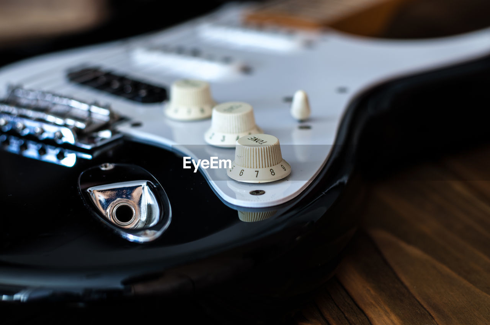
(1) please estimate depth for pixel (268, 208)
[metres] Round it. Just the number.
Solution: 0.31
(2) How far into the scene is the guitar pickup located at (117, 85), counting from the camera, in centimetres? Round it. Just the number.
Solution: 44
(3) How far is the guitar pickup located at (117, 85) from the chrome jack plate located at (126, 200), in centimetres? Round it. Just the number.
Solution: 13
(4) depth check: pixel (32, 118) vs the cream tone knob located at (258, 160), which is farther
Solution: pixel (32, 118)
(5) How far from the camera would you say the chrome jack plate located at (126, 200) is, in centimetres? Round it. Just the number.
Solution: 33
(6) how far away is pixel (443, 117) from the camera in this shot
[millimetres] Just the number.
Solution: 457
